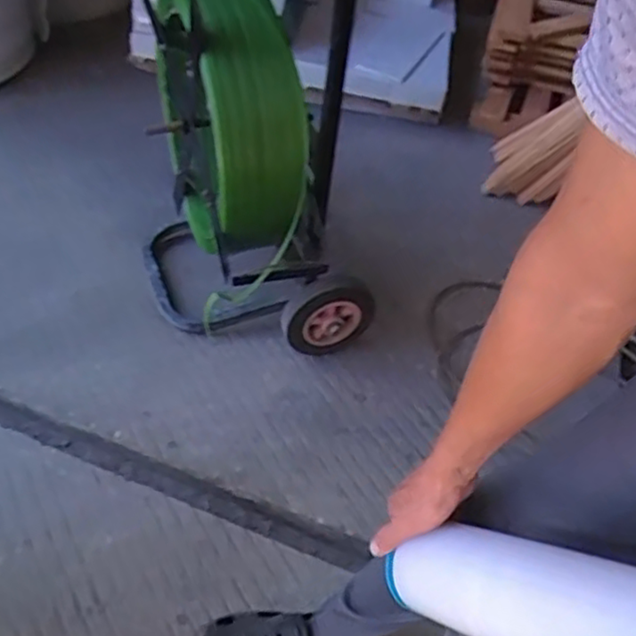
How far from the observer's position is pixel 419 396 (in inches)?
54.07

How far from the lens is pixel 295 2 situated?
1.175 metres

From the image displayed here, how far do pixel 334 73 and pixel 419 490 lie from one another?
0.732 metres

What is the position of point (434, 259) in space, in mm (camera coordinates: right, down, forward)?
(313, -157, 1870)

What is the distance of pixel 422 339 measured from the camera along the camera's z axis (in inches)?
61.88

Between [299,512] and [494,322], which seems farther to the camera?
[299,512]

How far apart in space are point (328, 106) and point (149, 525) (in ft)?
2.534

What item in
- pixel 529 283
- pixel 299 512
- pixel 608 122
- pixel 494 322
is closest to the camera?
pixel 608 122

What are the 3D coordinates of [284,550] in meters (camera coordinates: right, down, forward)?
(-0.057, 0.394, 1.160)

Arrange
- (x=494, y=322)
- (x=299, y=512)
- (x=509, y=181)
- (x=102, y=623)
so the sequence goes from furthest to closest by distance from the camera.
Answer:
(x=509, y=181) → (x=299, y=512) → (x=102, y=623) → (x=494, y=322)

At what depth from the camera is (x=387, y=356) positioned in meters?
1.529

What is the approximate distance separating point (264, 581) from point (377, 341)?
62.2 centimetres

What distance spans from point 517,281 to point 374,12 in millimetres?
2200

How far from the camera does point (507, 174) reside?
6.887ft

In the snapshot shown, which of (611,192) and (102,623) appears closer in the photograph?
(611,192)

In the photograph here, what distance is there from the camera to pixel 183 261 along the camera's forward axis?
68.69 inches

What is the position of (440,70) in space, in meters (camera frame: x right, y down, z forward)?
(0.421, -0.851, 2.394)

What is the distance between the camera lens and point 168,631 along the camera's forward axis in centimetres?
103.7

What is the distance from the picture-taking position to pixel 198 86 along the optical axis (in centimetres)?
121.8

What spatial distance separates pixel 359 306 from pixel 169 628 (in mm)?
706

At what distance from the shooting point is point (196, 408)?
1343 mm

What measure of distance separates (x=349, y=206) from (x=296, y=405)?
0.735 meters

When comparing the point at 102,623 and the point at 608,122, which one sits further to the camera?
the point at 102,623
